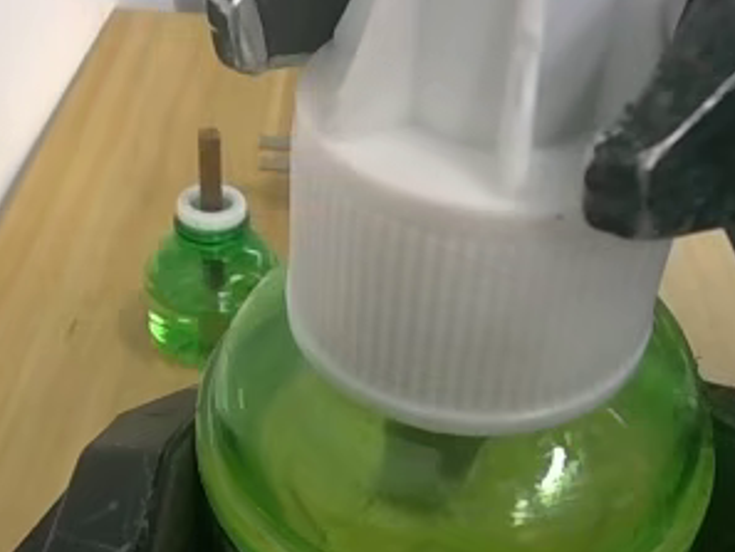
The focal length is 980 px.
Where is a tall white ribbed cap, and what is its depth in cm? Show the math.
Pixel: (459, 298)
Edges: (302, 79), (639, 86)
Span in the image = √((639 - 302)² + (86 - 79)²) = 337 px
Actual span ≈ 2.1 cm
Depth = focal length × actual span / span in the image = 980 × 2.1 / 337 = 6.1 cm
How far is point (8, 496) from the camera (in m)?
0.271
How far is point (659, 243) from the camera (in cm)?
6.1
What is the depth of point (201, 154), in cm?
29.0
